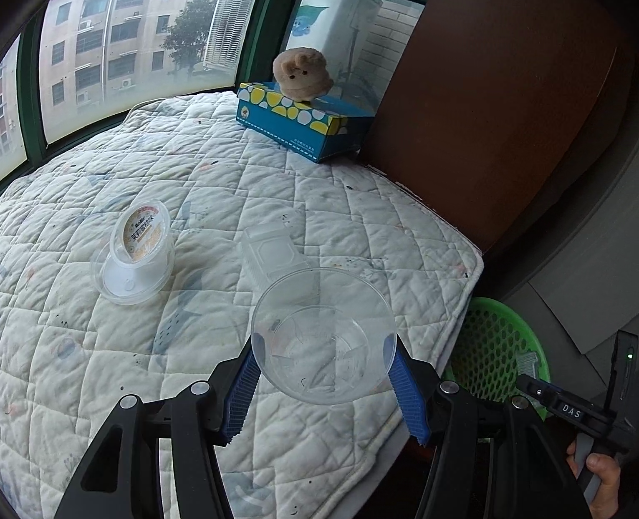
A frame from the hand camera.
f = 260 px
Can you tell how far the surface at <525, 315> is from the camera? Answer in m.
0.574 m
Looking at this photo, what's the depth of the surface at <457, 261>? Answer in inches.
13.4 in
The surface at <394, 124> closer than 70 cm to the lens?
yes
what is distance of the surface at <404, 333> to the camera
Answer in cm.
24.1 cm
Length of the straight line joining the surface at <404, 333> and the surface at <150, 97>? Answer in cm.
73.4 cm
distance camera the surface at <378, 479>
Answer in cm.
14.8 cm
